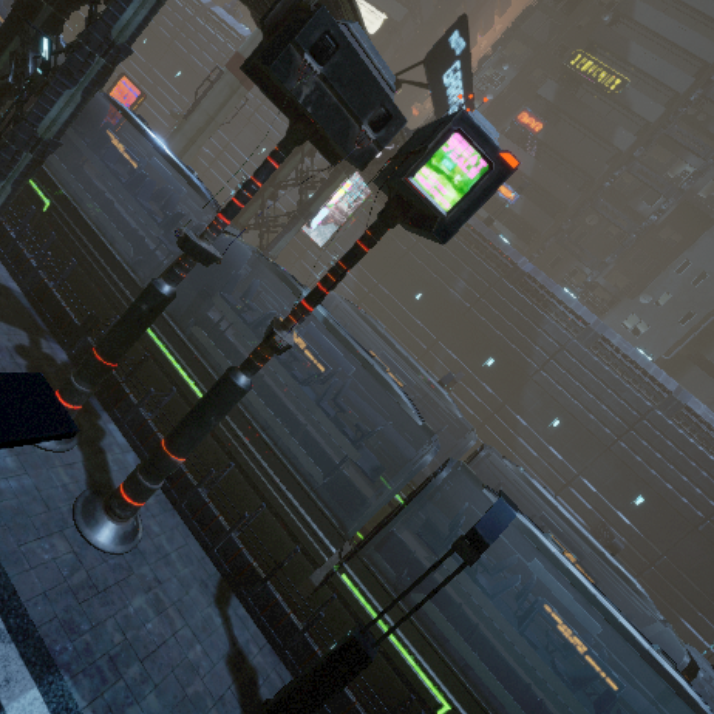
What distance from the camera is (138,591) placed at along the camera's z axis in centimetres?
884

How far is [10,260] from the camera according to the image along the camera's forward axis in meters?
12.7

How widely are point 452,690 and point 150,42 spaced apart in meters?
52.5

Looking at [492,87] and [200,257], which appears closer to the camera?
[200,257]

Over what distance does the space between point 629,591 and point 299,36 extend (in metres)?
35.3

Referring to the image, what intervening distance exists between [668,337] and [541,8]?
103 feet

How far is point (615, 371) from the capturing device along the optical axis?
33.1m

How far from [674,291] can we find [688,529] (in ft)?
67.0

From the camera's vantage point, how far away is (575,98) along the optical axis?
1656 inches

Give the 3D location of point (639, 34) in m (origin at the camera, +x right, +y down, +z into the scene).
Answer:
(23.57, -27.29, 41.20)

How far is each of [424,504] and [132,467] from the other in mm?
10789

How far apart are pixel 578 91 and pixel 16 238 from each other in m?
45.6

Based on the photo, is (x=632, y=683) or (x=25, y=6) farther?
(x=632, y=683)

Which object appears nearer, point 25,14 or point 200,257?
point 200,257

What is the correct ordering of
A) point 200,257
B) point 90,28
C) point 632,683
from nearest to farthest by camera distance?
point 200,257, point 90,28, point 632,683

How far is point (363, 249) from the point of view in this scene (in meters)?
8.14

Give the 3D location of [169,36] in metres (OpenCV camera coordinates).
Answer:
(-17.31, -29.60, 41.65)

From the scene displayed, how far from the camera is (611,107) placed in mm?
41686

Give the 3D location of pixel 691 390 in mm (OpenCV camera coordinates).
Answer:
(27517, 2403, 43881)

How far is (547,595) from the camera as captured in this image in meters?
19.1

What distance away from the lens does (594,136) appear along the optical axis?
41994mm

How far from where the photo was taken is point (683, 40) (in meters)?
40.1

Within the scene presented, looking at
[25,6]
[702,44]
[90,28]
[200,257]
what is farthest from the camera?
[702,44]
